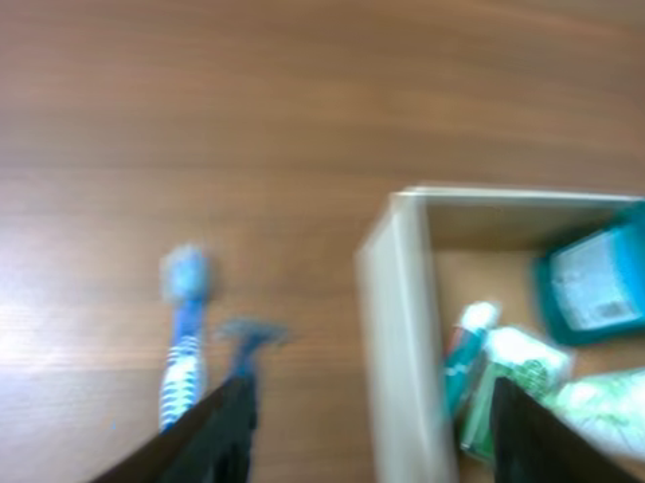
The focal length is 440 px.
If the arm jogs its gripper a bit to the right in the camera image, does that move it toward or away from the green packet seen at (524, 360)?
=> toward
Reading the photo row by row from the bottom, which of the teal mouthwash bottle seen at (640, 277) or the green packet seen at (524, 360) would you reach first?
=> the green packet
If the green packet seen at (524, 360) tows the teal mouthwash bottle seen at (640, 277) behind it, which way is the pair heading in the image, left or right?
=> left
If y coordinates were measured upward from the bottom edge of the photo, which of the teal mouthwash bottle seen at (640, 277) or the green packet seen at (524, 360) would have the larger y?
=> the teal mouthwash bottle
